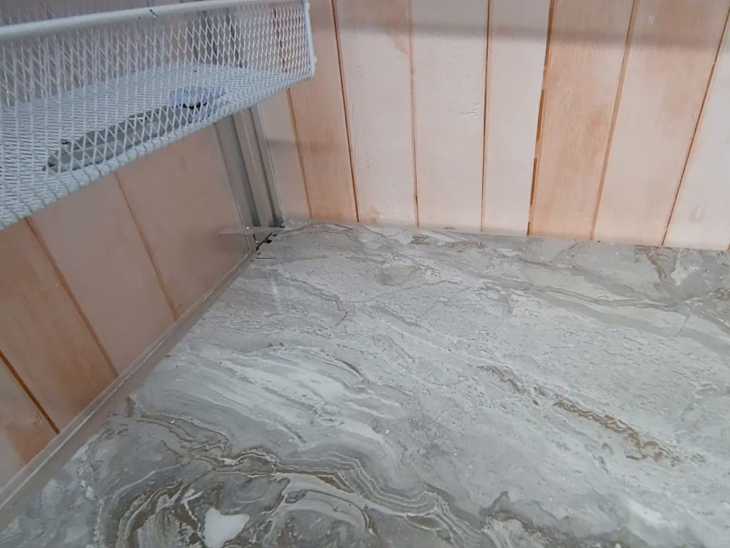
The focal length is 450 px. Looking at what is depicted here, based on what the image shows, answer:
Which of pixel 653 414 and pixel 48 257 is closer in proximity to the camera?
pixel 653 414

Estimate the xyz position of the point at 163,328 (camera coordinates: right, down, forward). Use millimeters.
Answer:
(-165, 47, 424)

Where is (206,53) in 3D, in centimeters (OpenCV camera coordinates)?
(-8.2, -11.0, 28.9)

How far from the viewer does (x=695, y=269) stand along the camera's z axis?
342 millimetres

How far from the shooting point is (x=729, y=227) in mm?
393

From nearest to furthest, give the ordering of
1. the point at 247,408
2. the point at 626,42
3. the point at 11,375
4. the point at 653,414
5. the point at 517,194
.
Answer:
the point at 653,414 → the point at 247,408 → the point at 11,375 → the point at 626,42 → the point at 517,194

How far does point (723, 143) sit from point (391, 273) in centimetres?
31.9

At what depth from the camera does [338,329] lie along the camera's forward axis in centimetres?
33.5

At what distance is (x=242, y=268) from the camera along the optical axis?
43.2 cm

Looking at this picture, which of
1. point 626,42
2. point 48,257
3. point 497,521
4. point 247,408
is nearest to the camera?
point 497,521

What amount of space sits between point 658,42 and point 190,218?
1.399ft

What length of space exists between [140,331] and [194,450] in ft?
0.56

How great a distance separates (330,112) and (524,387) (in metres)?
0.33

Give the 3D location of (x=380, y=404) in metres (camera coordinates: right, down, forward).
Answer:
(0.010, 0.074, 0.269)

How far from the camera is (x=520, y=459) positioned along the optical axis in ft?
0.72

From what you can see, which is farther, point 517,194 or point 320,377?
point 517,194

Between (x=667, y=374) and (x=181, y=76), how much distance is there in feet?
1.07

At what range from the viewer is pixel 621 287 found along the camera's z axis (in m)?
0.33

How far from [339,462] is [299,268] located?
0.663 feet

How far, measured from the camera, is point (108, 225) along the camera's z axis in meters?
0.38

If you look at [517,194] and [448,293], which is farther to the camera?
[517,194]

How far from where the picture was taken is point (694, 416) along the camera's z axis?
0.733 feet

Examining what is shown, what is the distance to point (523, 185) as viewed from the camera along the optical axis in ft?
1.47
